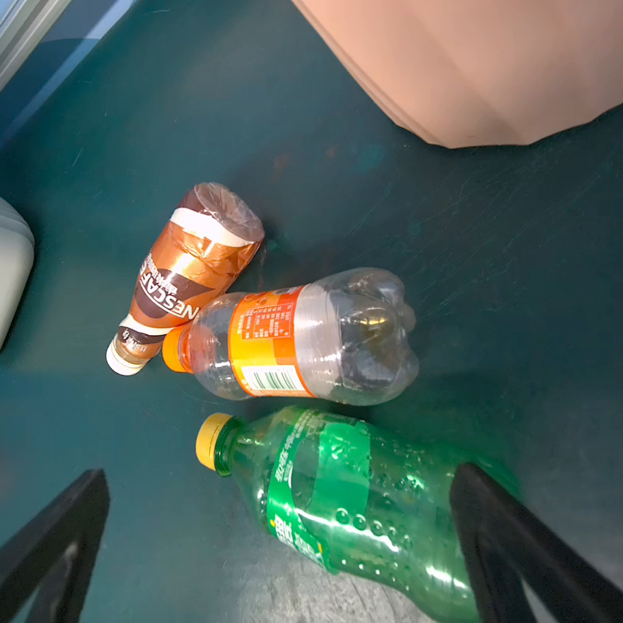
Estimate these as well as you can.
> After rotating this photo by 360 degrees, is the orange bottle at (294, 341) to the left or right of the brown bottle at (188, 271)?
right
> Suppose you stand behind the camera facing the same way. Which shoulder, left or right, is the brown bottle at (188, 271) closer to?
left
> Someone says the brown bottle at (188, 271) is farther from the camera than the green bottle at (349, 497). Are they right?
yes
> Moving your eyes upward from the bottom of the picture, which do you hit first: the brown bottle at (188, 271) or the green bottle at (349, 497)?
the green bottle
